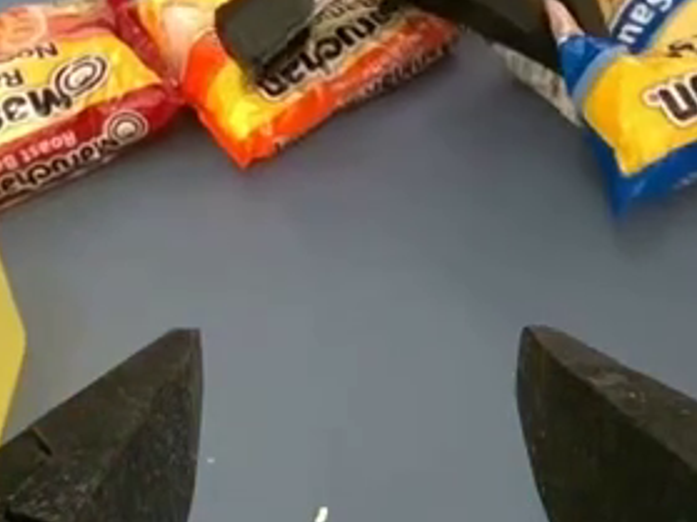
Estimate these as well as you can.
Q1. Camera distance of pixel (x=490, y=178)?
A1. The depth is 28.4cm.

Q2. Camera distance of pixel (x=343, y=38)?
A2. The depth is 29.9cm.

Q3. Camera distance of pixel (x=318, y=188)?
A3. The depth is 28.9cm.

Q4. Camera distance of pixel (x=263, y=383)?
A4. The depth is 23.5cm.

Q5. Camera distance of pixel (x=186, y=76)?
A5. The depth is 30.3cm.

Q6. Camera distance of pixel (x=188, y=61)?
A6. The depth is 30.5cm.

